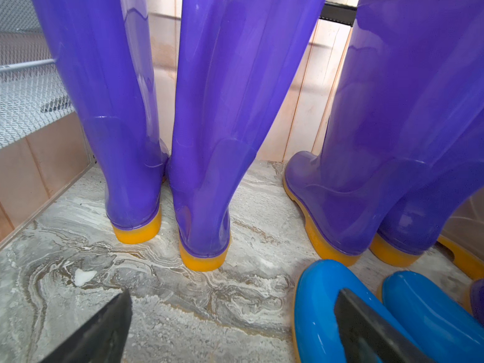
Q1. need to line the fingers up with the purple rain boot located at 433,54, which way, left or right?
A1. The answer is right.

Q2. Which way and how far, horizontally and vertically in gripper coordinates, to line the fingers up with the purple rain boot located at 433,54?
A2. Move 0.139 meters right and 0.096 meters up.

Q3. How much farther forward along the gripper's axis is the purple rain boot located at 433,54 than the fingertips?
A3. Approx. 0.104 meters.

